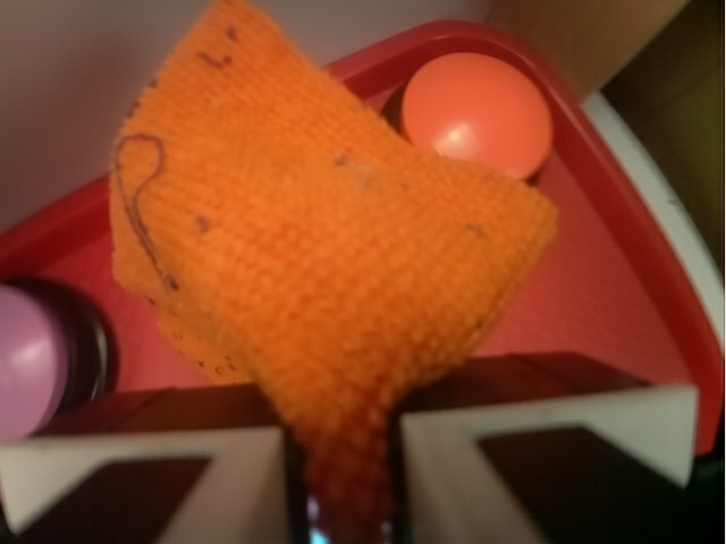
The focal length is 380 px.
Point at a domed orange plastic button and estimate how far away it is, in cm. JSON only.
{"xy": [477, 110], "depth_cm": 16.8}
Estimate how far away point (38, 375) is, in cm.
14.2
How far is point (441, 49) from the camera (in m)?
0.204
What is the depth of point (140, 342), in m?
0.173
